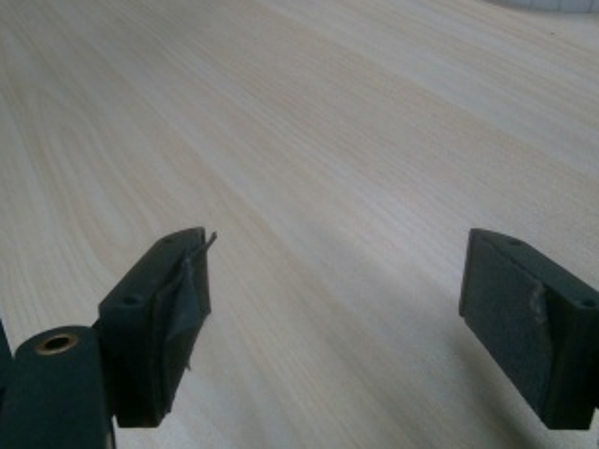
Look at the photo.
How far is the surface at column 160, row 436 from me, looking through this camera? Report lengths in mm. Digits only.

136

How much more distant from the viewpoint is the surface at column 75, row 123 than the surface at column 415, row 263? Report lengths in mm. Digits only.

95

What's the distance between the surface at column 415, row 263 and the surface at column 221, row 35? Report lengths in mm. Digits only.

166

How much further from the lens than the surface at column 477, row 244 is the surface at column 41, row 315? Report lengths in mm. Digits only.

84

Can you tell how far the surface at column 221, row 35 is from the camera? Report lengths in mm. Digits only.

225

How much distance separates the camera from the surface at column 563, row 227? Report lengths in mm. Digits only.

127

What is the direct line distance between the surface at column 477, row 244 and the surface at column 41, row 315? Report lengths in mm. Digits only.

174

